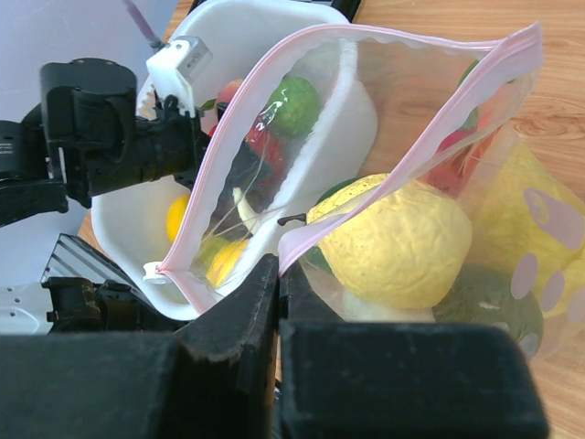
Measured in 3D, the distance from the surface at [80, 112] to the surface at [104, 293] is 13.9 inches.
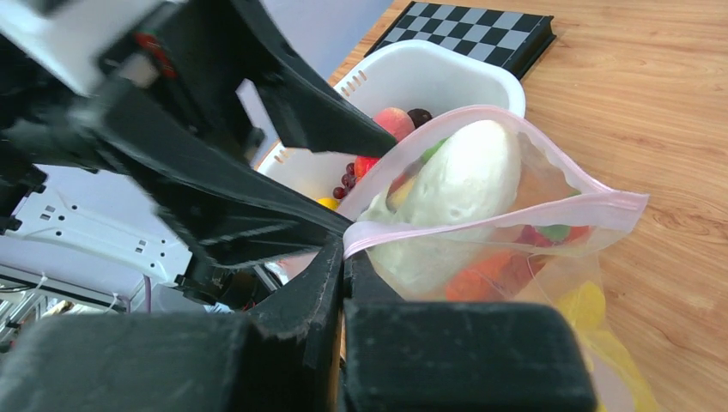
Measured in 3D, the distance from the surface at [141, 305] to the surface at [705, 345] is 35.2 inches.
